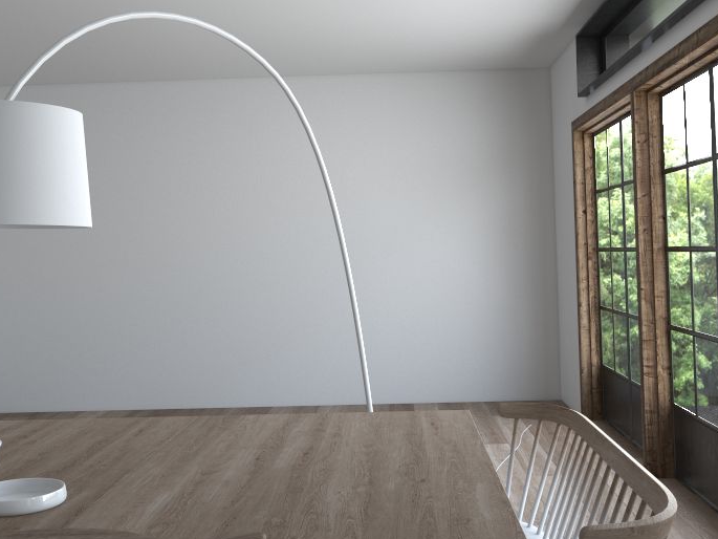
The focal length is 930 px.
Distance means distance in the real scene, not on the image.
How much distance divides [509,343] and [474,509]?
6032 mm

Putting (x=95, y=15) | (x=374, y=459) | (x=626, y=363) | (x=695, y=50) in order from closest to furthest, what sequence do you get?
(x=374, y=459)
(x=695, y=50)
(x=95, y=15)
(x=626, y=363)

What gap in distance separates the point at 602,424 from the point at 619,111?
234 centimetres

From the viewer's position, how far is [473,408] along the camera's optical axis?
764cm

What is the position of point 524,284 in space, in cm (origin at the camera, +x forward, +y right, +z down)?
(793, 142, 13)

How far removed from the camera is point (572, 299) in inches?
285

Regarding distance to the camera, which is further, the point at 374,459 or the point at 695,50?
the point at 695,50

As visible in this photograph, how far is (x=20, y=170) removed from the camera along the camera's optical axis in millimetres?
2139

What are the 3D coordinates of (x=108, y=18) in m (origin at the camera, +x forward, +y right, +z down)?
(2.53, -0.69, -0.69)

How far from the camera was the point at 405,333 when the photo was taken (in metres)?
7.98

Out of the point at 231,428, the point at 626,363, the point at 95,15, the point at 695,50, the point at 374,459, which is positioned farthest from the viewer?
the point at 626,363

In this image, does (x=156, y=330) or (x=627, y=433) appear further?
(x=156, y=330)

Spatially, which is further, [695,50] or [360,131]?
[360,131]

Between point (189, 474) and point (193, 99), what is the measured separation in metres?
6.05

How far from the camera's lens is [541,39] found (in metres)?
6.79

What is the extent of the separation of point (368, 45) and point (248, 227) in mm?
2022

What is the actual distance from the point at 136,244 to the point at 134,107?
1.20 metres

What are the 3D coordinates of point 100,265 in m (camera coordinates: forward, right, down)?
(8.08, -2.25, -0.04)

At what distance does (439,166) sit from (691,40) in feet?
12.7

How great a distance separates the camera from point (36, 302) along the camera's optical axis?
810cm

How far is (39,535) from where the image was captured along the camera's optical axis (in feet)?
6.06

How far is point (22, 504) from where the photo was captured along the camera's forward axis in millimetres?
2059

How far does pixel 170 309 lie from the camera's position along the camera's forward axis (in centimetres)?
806
